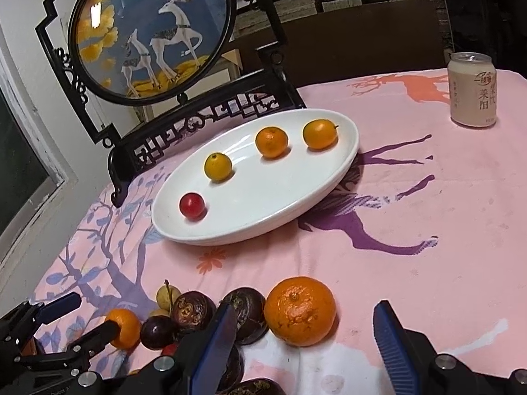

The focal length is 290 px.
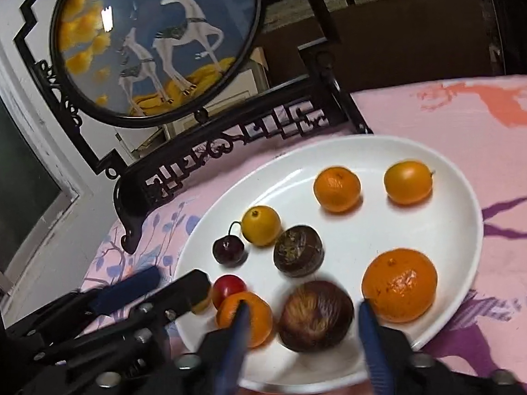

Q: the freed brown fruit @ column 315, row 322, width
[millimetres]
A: 36 mm
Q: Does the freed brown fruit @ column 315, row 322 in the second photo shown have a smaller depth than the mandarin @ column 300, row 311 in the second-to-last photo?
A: yes
